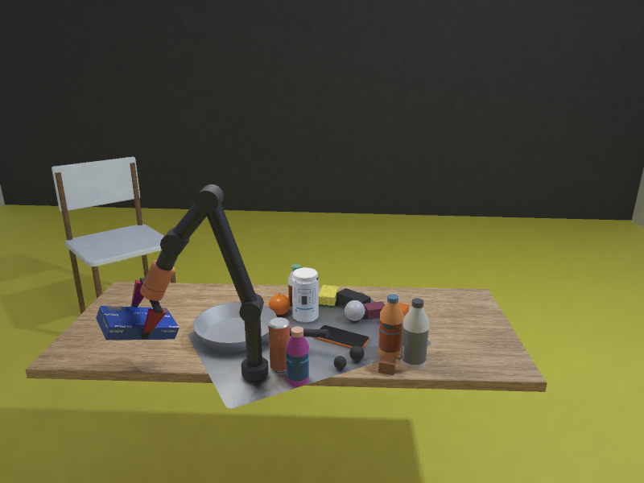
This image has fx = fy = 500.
The distance of the box at pixel (351, 296) from the block at pixel (373, 309) is about 10 cm.
Going straight from the can at pixel (278, 343) to the phone at pixel (344, 337) covers 25 cm.
Measured from the camera, the closer of the box at pixel (351, 296) and the spot at pixel (22, 394) is the box at pixel (351, 296).
